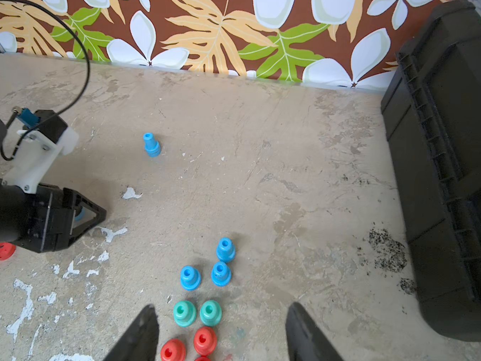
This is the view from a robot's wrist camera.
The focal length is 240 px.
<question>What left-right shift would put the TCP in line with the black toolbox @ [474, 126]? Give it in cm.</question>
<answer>26.4 centimetres to the right.</answer>
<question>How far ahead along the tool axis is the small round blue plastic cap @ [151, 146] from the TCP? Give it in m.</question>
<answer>0.336 metres ahead.</answer>
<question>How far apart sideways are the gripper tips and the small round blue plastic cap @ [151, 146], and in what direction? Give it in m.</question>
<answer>Just about 0.123 metres to the left.</answer>
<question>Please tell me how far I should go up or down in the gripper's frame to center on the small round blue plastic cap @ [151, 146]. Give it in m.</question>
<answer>It's 0.050 metres down.</answer>
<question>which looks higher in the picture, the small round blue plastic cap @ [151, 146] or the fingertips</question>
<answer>In the picture, the small round blue plastic cap @ [151, 146] appears higher than the fingertips.</answer>
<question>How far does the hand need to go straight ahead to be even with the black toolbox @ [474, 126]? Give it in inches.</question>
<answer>The black toolbox @ [474, 126] is 7.4 inches ahead.</answer>
